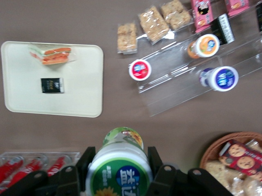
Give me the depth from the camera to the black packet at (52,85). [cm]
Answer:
About 56.9 centimeters
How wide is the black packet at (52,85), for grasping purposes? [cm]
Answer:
About 7.7 centimeters
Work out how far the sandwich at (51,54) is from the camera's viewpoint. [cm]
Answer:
About 50.1 centimeters
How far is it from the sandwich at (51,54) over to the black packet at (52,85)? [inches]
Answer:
About 4.8 inches
